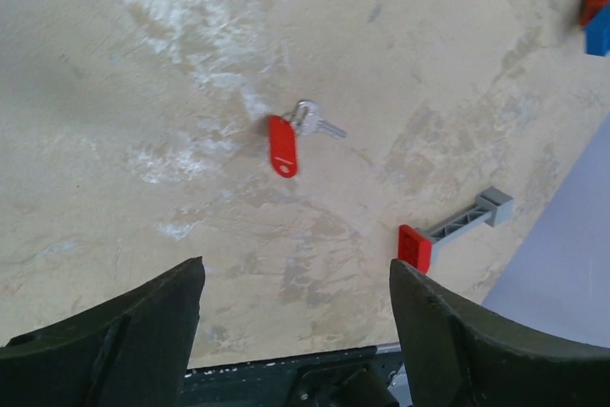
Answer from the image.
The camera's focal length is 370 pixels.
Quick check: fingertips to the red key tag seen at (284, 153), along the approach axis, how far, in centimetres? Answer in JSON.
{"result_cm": 10.7}
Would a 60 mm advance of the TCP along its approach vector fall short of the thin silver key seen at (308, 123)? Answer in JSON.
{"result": true}
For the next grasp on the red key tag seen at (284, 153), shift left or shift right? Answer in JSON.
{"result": "left"}
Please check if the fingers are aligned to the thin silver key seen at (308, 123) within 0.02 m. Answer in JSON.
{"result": false}
